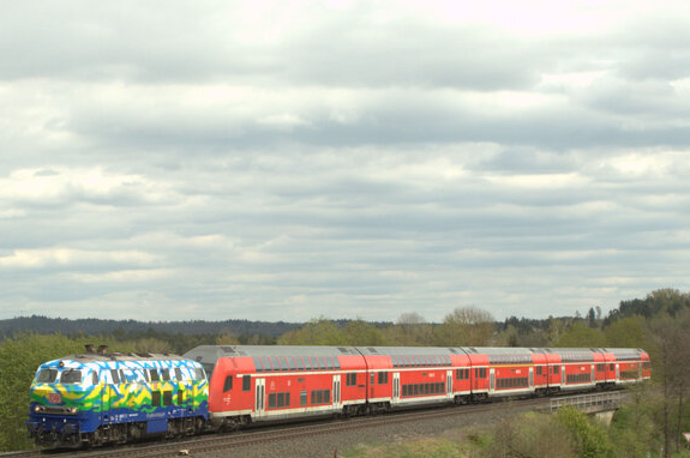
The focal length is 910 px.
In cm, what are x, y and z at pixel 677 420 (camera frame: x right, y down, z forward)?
(2520, 1468, 6982)

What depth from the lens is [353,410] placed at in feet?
186

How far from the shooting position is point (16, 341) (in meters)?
74.2

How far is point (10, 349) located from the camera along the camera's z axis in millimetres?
72206

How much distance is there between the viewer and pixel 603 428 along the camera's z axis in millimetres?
59047

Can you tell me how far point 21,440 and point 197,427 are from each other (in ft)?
107

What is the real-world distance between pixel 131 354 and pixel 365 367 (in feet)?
64.6

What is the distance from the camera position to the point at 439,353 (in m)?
66.7

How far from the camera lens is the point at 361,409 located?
188 feet

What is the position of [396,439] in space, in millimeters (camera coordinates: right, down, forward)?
(2487, 10258, 43657)

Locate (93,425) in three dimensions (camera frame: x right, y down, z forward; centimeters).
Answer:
(-1020, 795, 3576)

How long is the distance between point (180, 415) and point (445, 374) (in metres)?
29.0

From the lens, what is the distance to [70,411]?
35.5 metres

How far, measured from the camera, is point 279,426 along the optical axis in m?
50.0

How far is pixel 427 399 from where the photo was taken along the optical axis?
63.2 m
